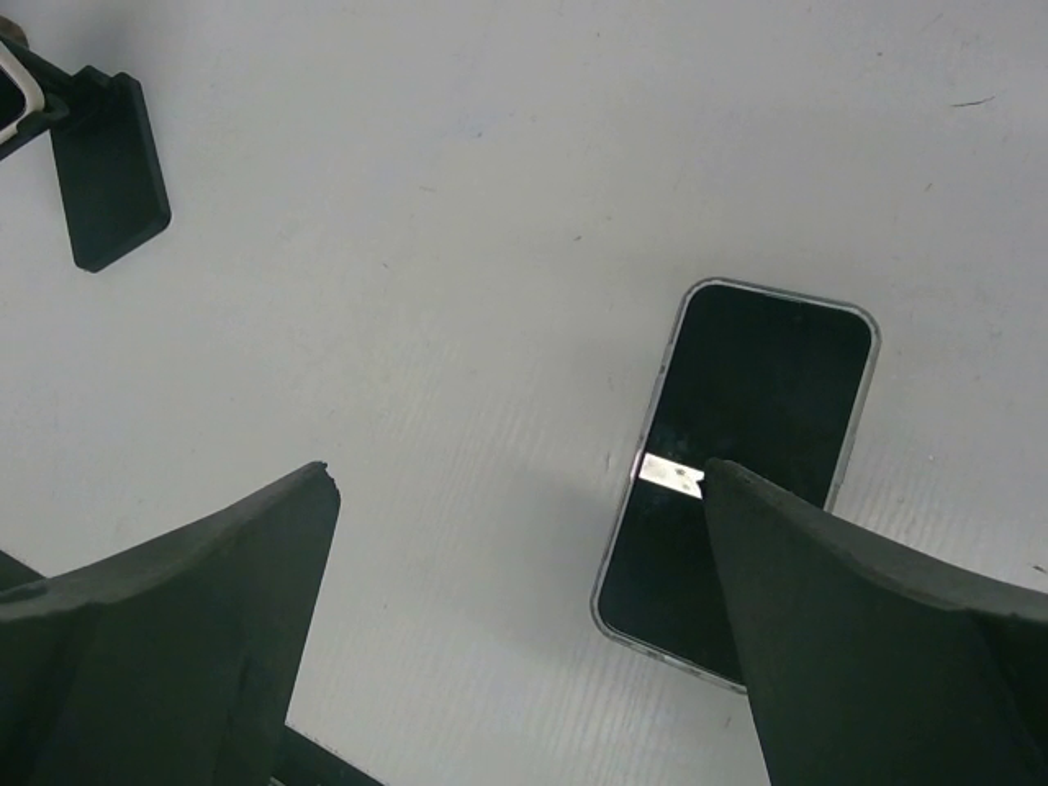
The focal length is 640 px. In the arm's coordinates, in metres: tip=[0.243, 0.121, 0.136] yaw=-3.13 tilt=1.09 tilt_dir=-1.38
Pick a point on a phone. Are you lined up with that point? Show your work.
Phone: pixel (765, 372)
Where the gripper would land if lowered vertically: (619, 494)
Offset right in the image ≈ 0.060 m
Offset up in the image ≈ 0.045 m
Image right, in the arm's axes = (cos(yaw), sin(yaw)) = (cos(-3.13), sin(-3.13)) = (-1.000, -0.012)
Image up, in the arm's axes = (-sin(yaw), cos(yaw)) = (0.012, -1.000)
Move = offset right × image right + offset up × image up = 0.060 × (-1.000, -0.012) + 0.045 × (0.012, -1.000) = (-0.059, -0.046) m
Target = tip + move = (0.243, 0.121) + (-0.059, -0.046) = (0.184, 0.075) m
Distance to move = √((-0.059)² + (-0.046)²) = 0.075 m
Lined up (within 0.02 m)? 0.075 ≥ 0.02, so no
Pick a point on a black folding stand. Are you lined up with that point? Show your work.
Black folding stand: pixel (95, 118)
Where the gripper would land if lowered vertically: (619, 494)
Offset right in the image ≈ -0.320 m
Offset up in the image ≈ 0.236 m
Image right, in the arm's axes = (cos(yaw), sin(yaw)) = (cos(-3.13), sin(-3.13)) = (-1.000, -0.012)
Image up, in the arm's axes = (-sin(yaw), cos(yaw)) = (0.012, -1.000)
Move = offset right × image right + offset up × image up = -0.320 × (-1.000, -0.012) + 0.236 × (0.012, -1.000) = (0.323, -0.232) m
Target = tip + move = (0.243, 0.121) + (0.323, -0.232) = (0.566, -0.111) m
Distance to move = √(0.323² + (-0.232)²) = 0.398 m
Lined up (within 0.02 m)? 0.398 ≥ 0.02, so no
